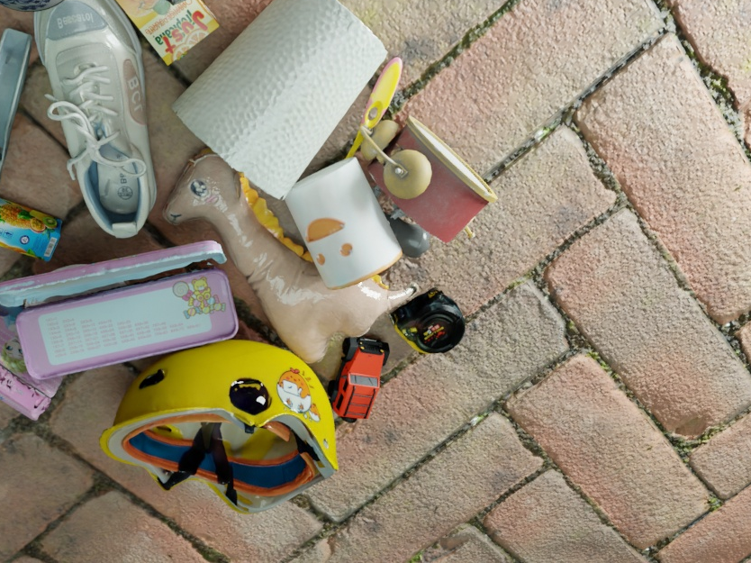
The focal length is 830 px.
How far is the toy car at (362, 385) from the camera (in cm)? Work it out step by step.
Edges: (372, 338), (343, 420)
Physical size: about 9.8 cm
Size in the image = sqrt((372 - 343)^2 + (420 - 338)^2) = 87 px
Depth = focal length * physical size / size in the image = 830 * 9.8 / 87 = 93.5 cm
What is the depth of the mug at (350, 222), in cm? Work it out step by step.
Edges: (316, 172), (369, 278)
Physical size: about 11.5 cm
Size in the image = sqrt((369 - 316)^2 + (278 - 172)^2) = 119 px
Depth = focal length * physical size / size in the image = 830 * 11.5 / 119 = 80.2 cm
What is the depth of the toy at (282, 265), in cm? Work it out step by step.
Edges: (169, 196), (370, 328)
Physical size: about 24.8 cm
Size in the image = sqrt((370 - 169)^2 + (328 - 196)^2) = 240 px
Depth = focal length * physical size / size in the image = 830 * 24.8 / 240 = 85.8 cm
